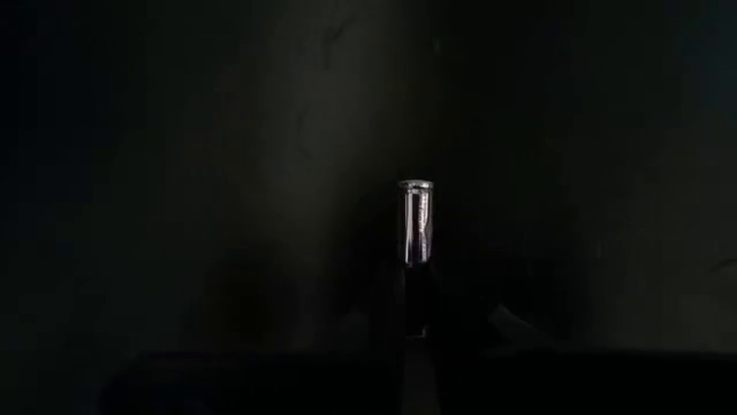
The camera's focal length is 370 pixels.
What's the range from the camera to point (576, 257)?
Roughly 10.0 cm from the viewpoint.
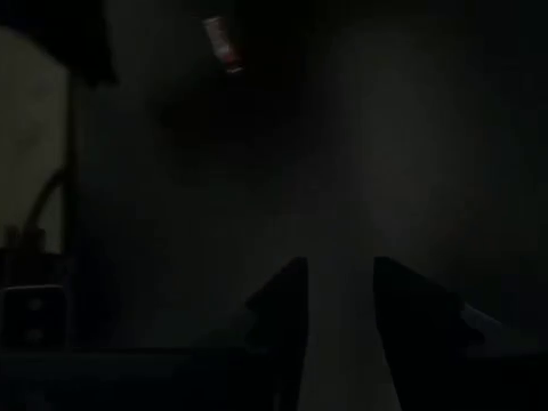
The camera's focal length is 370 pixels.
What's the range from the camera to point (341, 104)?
Roughly 21.0 cm from the viewpoint.
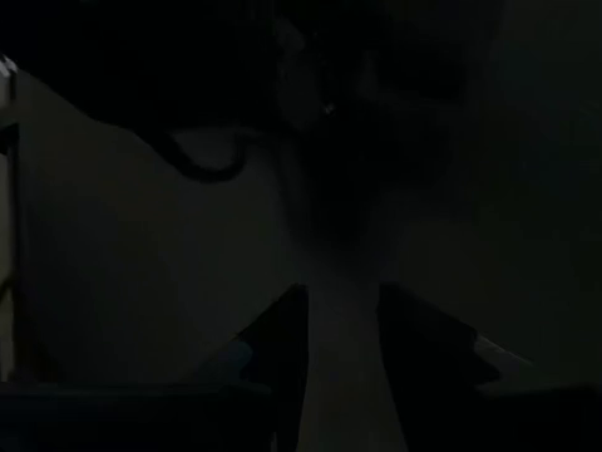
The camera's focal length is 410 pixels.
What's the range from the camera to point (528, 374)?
Roughly 6.1 cm from the viewpoint.
